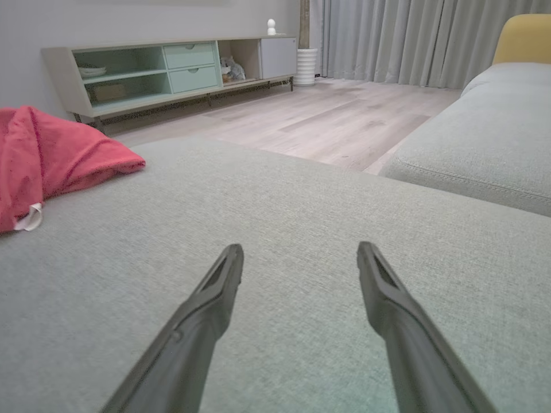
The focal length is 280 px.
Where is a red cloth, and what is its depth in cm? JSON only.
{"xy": [23, 156], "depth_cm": 29.9}
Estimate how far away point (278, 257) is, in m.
0.22
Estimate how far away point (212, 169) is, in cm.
37.9
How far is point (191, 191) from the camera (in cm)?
32.1
